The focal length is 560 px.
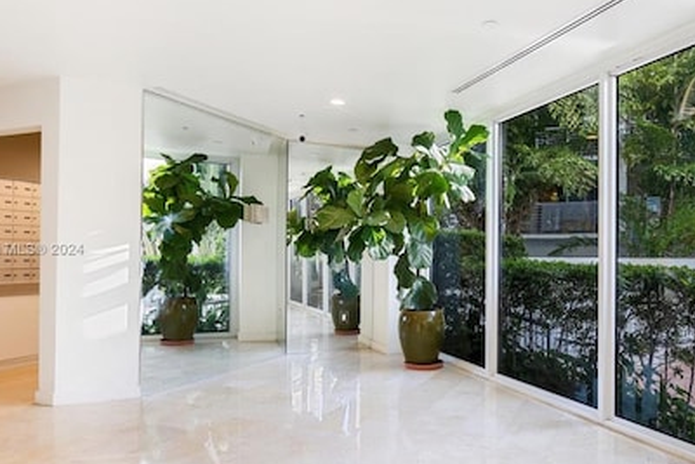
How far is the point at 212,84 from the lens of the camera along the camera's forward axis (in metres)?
5.09

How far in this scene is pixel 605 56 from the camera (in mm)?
3978

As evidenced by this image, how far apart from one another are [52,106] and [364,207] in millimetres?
2915

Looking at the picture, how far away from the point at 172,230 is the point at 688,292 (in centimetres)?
490

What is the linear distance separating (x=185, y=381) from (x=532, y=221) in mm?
3747

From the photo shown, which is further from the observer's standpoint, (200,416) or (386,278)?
(386,278)

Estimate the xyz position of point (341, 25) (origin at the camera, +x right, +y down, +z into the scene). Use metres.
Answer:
(-0.02, -1.33, 3.67)

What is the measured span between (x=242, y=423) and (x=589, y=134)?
3538 mm

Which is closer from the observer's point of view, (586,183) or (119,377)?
(586,183)

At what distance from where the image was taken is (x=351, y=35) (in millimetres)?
3841

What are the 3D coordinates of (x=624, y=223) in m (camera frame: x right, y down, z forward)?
(2.08, -0.07, 3.97)

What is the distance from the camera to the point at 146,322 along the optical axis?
5.76 meters

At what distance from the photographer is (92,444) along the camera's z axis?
13.0ft

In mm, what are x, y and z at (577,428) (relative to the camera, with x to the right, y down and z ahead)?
(1731, 1476, 3969)

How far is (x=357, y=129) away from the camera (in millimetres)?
6654

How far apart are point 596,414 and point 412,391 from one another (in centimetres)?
174

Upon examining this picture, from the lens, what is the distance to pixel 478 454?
351 cm

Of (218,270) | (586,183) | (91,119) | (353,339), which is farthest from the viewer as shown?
(353,339)

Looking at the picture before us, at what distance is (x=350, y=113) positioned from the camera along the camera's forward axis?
5.95m

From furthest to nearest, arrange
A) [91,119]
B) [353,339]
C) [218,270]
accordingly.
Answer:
[353,339]
[218,270]
[91,119]

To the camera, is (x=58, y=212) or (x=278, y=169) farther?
(x=278, y=169)

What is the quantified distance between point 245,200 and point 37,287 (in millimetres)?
2582

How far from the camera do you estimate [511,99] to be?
525 cm
